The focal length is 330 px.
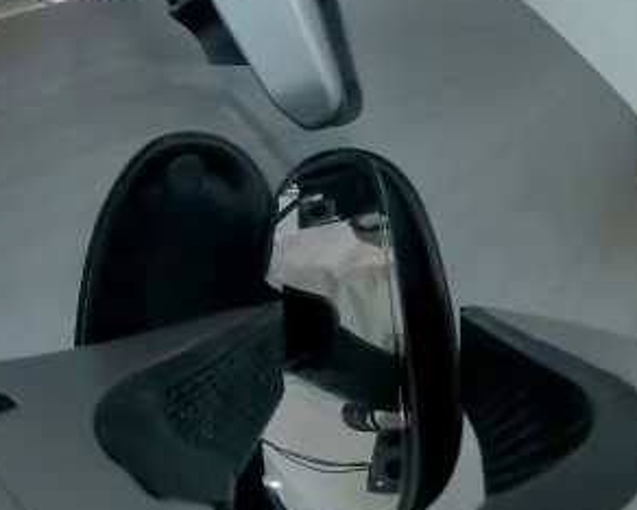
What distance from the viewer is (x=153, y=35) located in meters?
0.196

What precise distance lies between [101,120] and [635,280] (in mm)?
449

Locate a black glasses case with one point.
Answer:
[173,236]

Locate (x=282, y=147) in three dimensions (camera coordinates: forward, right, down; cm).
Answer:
(19.9, -2.4, -6.6)

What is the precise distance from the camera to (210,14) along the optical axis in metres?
0.141

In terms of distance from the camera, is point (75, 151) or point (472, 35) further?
point (472, 35)

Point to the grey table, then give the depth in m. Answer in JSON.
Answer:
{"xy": [529, 129], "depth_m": 0.273}

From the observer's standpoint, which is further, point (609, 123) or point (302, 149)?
point (609, 123)

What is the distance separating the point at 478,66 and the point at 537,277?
0.231m

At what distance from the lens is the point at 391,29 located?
0.270 metres

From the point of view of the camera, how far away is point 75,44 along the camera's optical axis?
176mm

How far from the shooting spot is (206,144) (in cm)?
14.9

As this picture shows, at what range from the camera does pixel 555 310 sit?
211 mm

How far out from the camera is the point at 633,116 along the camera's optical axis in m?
0.367

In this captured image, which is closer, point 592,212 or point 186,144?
point 186,144

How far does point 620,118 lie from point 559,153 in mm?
241

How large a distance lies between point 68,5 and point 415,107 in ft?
0.980

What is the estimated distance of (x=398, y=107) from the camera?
0.236 metres

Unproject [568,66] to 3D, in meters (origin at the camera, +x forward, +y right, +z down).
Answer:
(0.358, 0.382, -0.263)
